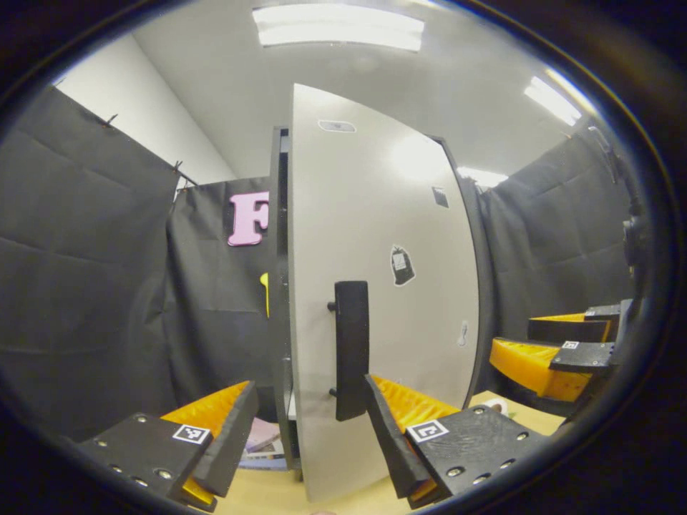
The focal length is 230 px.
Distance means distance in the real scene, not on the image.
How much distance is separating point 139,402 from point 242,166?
128.73 inches

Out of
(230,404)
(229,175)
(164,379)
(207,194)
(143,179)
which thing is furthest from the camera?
(229,175)

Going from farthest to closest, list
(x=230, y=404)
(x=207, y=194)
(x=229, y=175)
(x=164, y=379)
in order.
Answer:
(x=229, y=175) → (x=207, y=194) → (x=164, y=379) → (x=230, y=404)

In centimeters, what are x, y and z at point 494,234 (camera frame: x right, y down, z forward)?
(78.3, -13.1, 97.7)

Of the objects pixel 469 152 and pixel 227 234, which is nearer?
pixel 227 234

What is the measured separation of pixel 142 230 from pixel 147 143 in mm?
1153

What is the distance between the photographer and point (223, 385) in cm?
76.6

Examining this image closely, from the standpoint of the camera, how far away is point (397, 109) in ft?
5.878

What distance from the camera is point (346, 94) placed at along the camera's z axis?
1.643 m

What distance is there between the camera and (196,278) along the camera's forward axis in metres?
0.901

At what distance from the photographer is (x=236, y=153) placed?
2511mm

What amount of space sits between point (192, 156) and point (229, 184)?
1251 millimetres

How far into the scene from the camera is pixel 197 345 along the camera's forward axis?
2.616 feet

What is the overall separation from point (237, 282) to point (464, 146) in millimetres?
2846

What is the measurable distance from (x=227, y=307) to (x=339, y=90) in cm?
220.0

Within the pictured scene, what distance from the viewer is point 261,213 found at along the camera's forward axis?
1124 mm

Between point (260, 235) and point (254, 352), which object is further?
point (260, 235)

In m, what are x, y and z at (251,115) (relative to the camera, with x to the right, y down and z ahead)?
(-0.899, -1.773, 1.879)

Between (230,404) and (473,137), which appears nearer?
(230,404)

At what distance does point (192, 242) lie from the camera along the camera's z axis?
0.964 metres

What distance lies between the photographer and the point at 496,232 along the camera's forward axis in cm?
97.8

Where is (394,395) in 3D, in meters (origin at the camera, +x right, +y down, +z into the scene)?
(0.035, 0.091, 0.110)

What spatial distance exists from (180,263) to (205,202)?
440 millimetres
